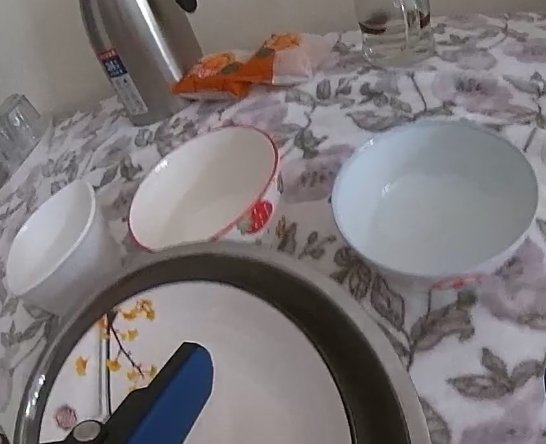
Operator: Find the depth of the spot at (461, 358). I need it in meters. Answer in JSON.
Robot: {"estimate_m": 0.185}
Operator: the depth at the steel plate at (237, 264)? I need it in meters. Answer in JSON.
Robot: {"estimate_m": 0.203}
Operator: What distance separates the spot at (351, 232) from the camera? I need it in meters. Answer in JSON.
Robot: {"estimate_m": 0.211}
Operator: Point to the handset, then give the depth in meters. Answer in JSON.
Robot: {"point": null, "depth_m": null}
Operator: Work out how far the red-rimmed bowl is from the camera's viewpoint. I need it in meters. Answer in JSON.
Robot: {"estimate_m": 0.326}
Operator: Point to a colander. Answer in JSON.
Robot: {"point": null}
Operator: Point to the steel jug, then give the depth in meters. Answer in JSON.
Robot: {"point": [133, 25], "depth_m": 0.413}
